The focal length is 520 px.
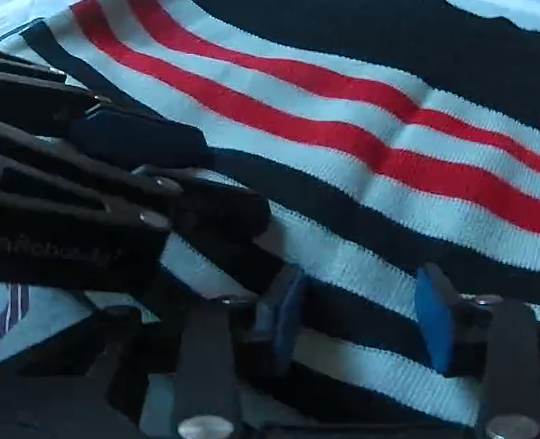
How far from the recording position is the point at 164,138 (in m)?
0.201

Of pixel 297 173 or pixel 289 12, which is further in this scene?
pixel 289 12

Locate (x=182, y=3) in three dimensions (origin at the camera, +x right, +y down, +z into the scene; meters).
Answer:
(-0.058, -0.131, 0.301)

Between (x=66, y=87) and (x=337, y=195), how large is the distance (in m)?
0.114

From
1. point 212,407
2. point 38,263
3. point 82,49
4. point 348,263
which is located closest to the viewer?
point 212,407

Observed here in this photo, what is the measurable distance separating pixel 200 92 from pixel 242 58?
36mm

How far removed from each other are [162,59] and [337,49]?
0.094m

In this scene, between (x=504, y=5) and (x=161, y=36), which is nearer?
(x=161, y=36)

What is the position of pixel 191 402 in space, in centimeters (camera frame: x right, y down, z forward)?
(-1.2, 2.6, 6.9)

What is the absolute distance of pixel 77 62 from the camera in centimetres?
26.1

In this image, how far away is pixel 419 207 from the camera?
180 mm

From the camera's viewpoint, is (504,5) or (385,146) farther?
(504,5)

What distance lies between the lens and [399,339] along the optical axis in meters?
0.153

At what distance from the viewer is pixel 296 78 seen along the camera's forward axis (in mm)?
241

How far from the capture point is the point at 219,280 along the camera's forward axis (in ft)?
0.569

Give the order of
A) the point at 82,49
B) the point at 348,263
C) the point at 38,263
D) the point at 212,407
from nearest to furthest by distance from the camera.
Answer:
the point at 212,407
the point at 38,263
the point at 348,263
the point at 82,49

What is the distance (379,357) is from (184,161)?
4.20 inches

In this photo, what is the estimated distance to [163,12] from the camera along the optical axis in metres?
0.294

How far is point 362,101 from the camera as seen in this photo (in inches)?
8.80

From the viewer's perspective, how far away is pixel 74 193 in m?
0.120

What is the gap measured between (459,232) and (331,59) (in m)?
0.125

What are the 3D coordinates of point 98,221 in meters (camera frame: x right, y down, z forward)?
(-0.039, 0.001, 0.114)
